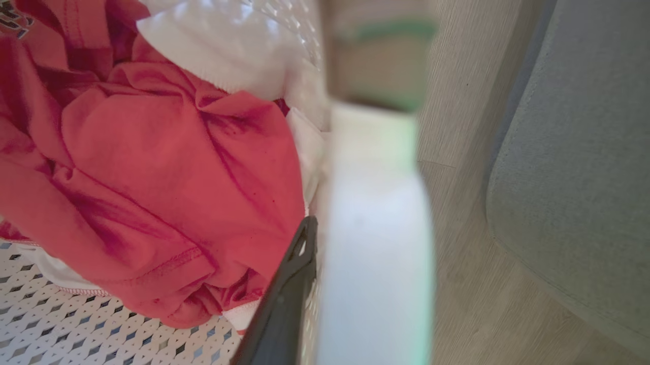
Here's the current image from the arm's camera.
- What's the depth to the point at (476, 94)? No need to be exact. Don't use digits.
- Thirty-six centimetres.
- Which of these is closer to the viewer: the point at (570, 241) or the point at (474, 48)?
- The point at (570, 241).
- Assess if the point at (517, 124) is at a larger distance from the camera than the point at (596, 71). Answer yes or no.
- Yes.
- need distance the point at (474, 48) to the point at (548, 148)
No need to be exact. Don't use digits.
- Twenty-two centimetres.
